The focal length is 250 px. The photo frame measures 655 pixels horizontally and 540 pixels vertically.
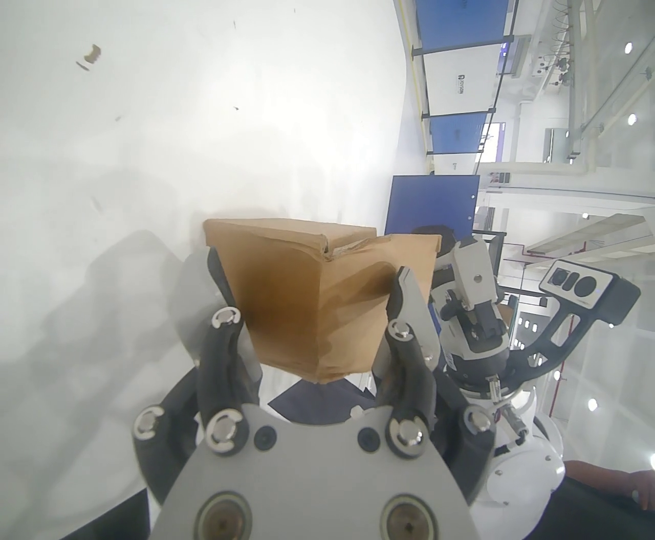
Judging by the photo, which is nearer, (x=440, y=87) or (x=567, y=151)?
(x=440, y=87)

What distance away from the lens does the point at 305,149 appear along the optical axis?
0.225 metres

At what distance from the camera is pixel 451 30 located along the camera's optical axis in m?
2.487

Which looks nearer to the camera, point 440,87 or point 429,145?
point 440,87

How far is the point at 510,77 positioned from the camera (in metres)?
4.434

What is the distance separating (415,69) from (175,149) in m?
4.272

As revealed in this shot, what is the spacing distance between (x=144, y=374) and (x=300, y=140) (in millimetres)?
206

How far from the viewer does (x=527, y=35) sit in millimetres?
3825

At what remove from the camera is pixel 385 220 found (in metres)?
0.541

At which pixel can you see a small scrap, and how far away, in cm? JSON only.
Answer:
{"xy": [93, 53], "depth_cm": 8.4}

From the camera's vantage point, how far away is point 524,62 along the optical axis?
163.30 inches

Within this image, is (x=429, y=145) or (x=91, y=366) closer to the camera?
(x=91, y=366)

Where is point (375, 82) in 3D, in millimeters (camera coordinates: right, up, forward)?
(88, 286, 363)

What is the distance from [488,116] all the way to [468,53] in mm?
1230

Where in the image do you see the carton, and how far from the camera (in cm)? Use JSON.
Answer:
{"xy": [311, 306], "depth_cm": 10.6}

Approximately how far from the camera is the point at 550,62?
3.934 meters

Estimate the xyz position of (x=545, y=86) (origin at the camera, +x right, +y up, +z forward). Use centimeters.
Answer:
(439.0, 353.8, 427.4)

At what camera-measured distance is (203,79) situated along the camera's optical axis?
12.7 cm

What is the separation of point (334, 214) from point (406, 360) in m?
0.247
